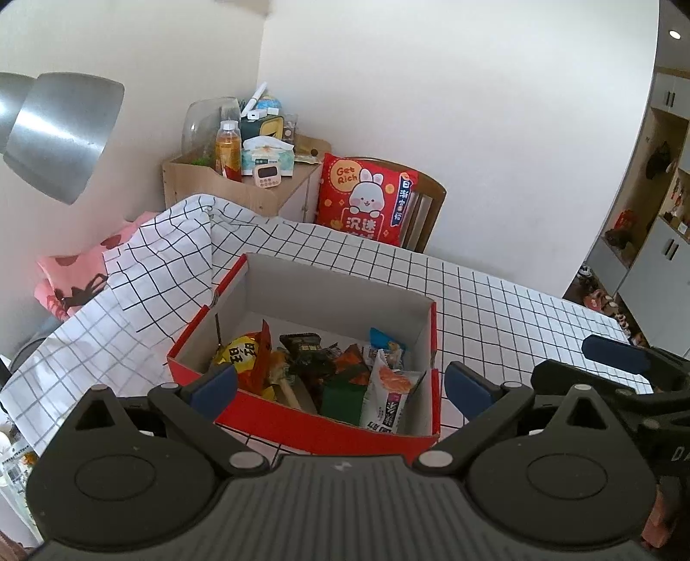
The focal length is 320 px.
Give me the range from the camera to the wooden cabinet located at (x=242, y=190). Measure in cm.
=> About 73 centimetres.
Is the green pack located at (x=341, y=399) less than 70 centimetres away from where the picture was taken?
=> Yep.
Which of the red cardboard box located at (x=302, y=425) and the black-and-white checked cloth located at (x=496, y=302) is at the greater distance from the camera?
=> The black-and-white checked cloth.
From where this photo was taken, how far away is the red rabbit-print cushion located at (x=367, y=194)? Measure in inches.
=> About 45 inches.
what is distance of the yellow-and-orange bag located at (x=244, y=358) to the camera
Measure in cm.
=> About 35 centimetres.
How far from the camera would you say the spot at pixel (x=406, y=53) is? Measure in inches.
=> About 37 inches.
